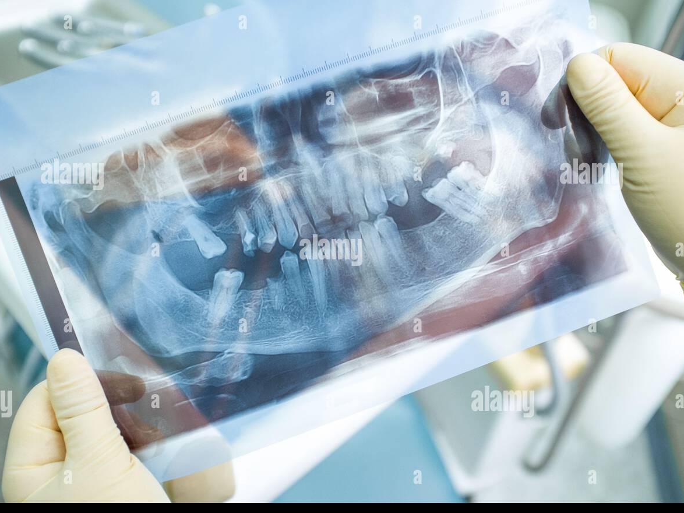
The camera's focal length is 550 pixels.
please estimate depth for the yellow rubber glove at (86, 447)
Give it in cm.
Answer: 22.1cm
